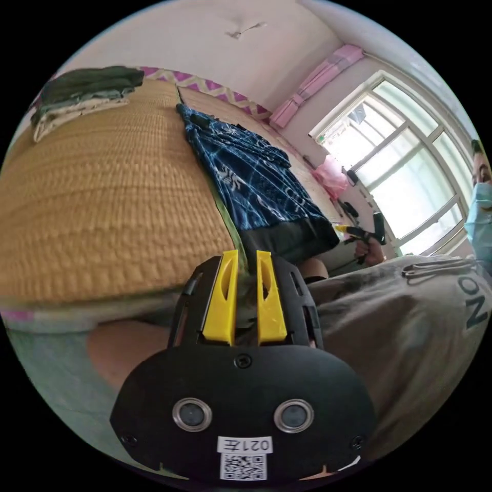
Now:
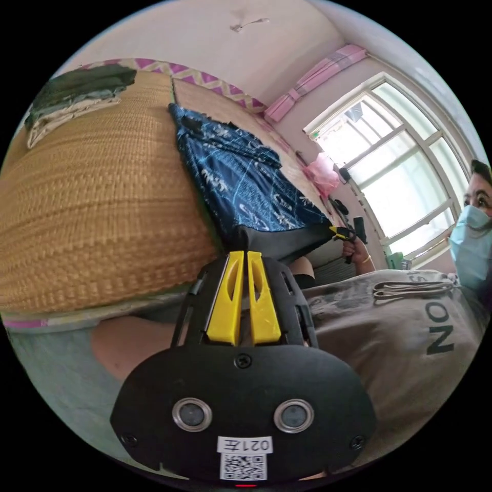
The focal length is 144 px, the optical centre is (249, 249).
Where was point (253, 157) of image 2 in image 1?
[262, 155]
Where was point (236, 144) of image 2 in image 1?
[244, 142]
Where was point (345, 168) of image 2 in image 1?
[353, 171]
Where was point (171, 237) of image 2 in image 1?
[184, 228]
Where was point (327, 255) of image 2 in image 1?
[339, 260]
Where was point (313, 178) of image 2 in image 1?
[323, 180]
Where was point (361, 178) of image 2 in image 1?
[368, 179]
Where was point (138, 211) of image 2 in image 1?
[147, 199]
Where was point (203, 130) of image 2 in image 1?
[211, 128]
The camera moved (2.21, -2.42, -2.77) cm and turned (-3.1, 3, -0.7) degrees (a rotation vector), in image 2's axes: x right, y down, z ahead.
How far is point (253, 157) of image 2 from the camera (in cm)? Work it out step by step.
In image 1: (262, 155)
Lens distortion: too large to triangulate
Depth by eye ~ 56.6 cm
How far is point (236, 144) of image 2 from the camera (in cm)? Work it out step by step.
In image 1: (244, 142)
Lens distortion: too large to triangulate
Depth by eye ~ 50.6 cm
